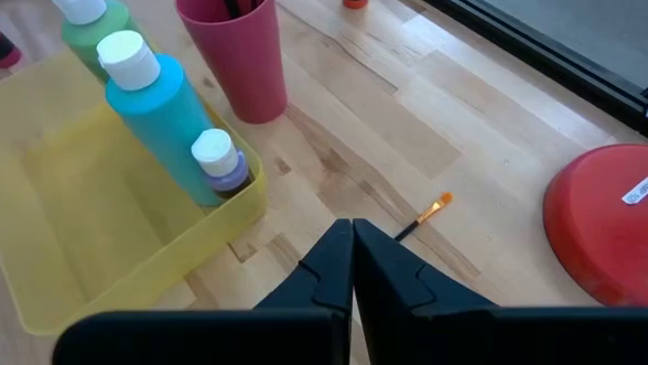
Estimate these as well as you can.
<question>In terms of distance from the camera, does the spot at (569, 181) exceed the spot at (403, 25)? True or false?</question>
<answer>false</answer>
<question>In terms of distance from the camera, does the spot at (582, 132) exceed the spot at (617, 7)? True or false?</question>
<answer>false</answer>
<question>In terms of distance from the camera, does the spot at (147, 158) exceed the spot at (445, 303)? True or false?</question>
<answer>true</answer>
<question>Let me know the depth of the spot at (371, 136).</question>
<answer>I'd say 14 in.</answer>
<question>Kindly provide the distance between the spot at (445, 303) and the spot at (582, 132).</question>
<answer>Looks like 14 in.</answer>
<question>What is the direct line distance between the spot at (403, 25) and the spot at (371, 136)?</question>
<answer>I'd say 6 in.</answer>
